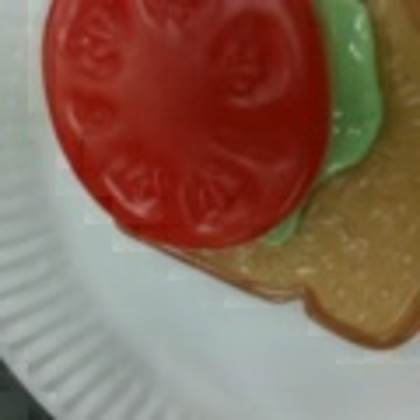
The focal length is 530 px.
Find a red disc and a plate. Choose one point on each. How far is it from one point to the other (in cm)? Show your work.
Red disc: at (194, 124), depth ~ 10.8 cm
Plate: at (96, 323), depth ~ 17.8 cm
Difference across the image ~ 6.5 cm
Depth difference = 17.8 - 10.8 = 7.0 cm
Total distance = sqrt(difference across the image**2 + depth difference**2) = sqrt(6.5**2 + 7.0**2) = 9.6 cm
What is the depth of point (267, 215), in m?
0.111
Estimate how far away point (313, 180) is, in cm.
10.8
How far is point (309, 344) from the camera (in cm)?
15.5
